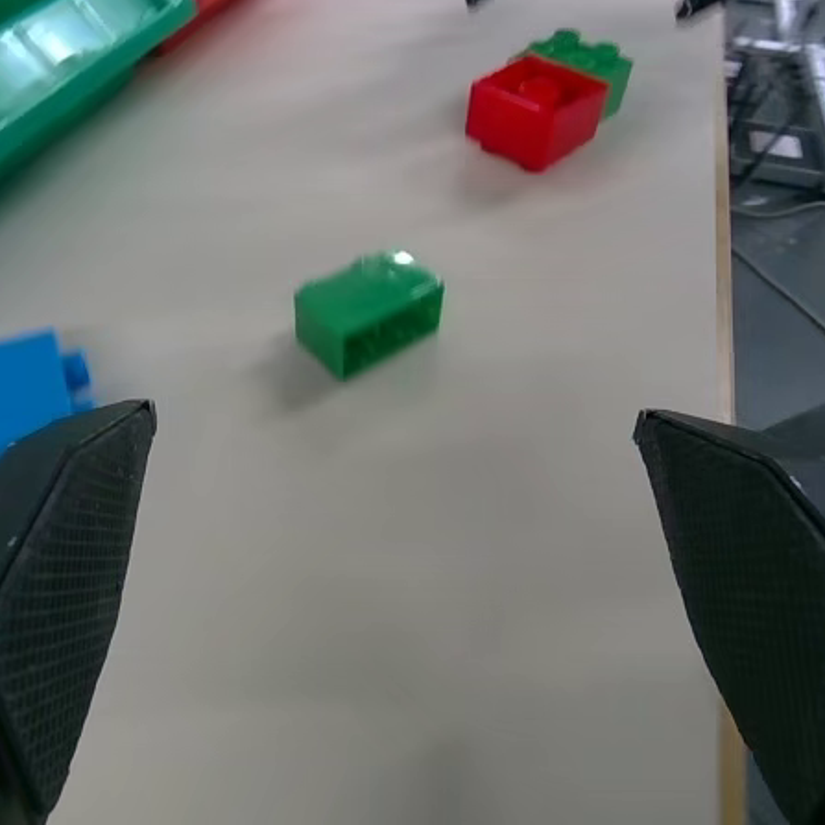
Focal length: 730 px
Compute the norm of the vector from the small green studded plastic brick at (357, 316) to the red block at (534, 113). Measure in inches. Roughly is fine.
about 4 inches
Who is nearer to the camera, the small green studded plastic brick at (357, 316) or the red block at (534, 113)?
the small green studded plastic brick
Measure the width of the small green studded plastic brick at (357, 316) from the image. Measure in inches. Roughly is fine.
about 1 inch
